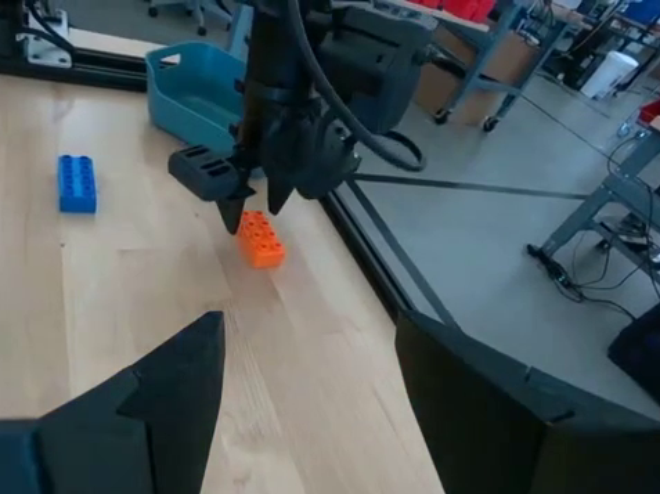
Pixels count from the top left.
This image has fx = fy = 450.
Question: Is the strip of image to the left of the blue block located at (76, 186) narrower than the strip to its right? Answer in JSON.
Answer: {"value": "yes"}

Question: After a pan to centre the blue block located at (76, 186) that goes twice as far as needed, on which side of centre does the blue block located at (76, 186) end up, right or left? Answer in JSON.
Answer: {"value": "right"}

